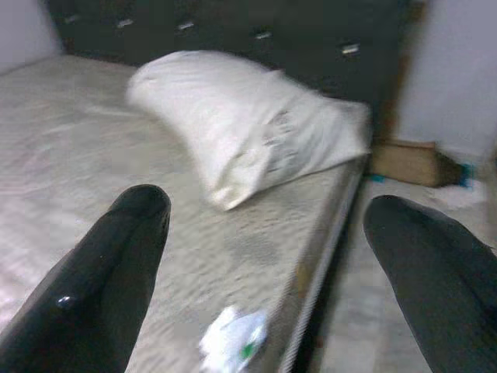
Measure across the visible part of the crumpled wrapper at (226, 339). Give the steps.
Actual size ≈ 8.6 cm
Edge pixels: (201, 339), (265, 339)
Size in the image = 265 − 201 = 64 px
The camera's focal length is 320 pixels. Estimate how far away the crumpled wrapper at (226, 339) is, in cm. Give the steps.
Depth = focal length × actual size / size in the image = 320 × 8.6 / 64 = 43.0 cm
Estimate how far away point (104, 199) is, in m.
0.67
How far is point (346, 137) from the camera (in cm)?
73.2
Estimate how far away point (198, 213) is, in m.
0.63
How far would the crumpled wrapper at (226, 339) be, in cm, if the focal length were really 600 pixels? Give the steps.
Depth = focal length × actual size / size in the image = 600 × 8.6 / 64 = 80.6 cm
